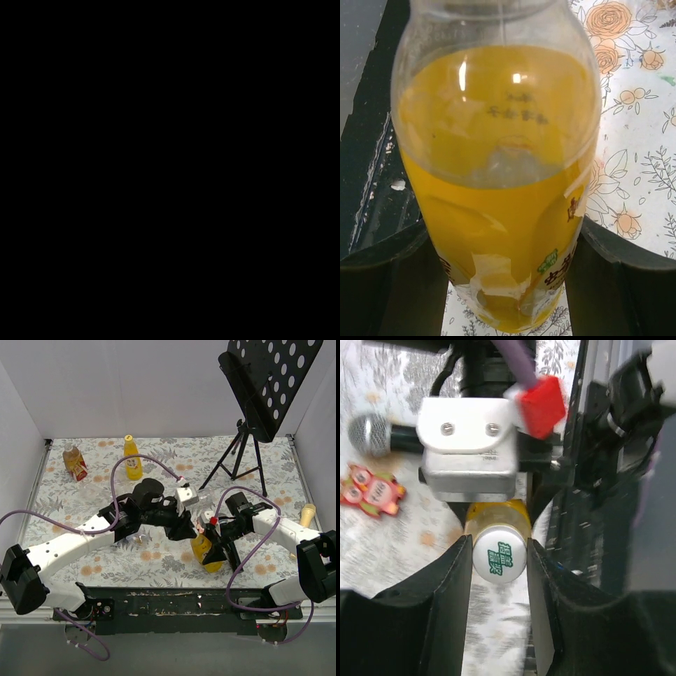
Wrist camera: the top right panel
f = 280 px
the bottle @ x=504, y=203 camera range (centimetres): 6.2
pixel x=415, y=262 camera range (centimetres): 8.2
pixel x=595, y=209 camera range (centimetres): 21.2
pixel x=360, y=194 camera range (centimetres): 27.4
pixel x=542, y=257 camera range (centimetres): 7.9
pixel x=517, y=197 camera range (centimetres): 6.1
